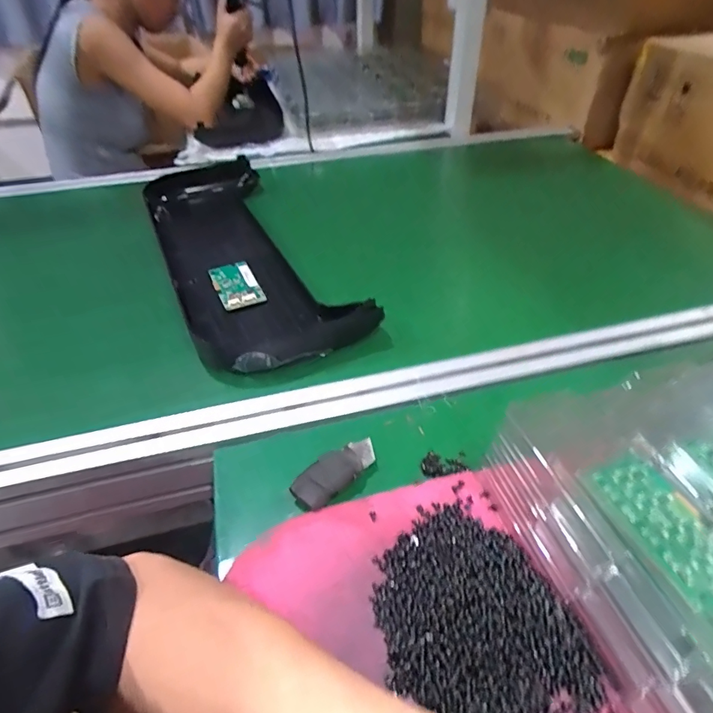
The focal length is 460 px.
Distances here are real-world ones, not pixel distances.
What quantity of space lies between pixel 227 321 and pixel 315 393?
0.171 m

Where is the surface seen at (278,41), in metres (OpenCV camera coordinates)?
(-0.331, -1.332, 1.964)

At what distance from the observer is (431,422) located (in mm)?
406

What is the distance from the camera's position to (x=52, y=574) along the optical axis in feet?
0.849

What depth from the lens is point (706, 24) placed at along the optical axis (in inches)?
39.71

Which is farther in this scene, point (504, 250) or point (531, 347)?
point (504, 250)

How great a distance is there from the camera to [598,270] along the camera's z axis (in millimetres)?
1114

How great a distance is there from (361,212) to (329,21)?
4.739 ft

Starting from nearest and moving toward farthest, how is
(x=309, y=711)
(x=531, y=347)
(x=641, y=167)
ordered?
(x=309, y=711) → (x=531, y=347) → (x=641, y=167)

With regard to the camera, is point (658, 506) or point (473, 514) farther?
point (473, 514)

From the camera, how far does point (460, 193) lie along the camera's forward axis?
1.024m

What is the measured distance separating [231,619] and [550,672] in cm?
17.7

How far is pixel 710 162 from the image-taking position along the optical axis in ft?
2.884

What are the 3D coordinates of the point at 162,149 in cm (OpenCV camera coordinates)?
(-57.6, -61.7, 138.0)

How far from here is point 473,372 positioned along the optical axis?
460 mm

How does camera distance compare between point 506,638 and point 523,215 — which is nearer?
point 506,638

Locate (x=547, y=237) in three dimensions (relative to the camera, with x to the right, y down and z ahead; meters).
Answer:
(0.454, -0.284, 1.105)

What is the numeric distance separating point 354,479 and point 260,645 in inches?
5.68

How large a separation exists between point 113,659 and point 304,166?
823 millimetres

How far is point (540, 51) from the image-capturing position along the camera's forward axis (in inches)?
47.08

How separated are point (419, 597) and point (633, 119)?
3.771 feet

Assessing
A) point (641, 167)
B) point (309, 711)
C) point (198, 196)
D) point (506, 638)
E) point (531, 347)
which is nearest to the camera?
point (309, 711)

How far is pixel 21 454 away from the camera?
1.291ft
